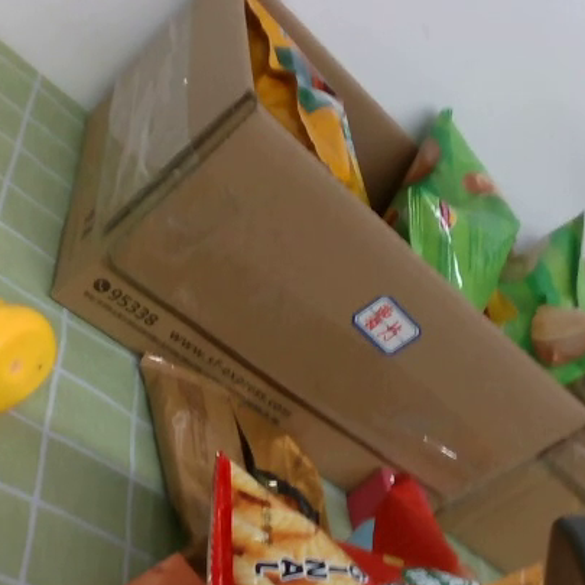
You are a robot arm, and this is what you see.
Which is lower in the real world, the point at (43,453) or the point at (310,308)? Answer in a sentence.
It's the point at (43,453).
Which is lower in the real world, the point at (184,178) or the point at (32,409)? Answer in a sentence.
It's the point at (32,409).
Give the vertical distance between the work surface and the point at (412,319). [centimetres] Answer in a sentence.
It's 11.8 cm up.
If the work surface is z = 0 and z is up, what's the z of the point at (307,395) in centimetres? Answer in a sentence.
Its height is 4.1 cm.
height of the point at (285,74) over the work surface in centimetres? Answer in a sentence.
It's 14.0 cm up.
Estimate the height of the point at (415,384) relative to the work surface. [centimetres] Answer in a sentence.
Its height is 8.8 cm.
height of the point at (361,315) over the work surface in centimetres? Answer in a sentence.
Its height is 10.2 cm.
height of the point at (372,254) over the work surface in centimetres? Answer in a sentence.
Its height is 13.1 cm.
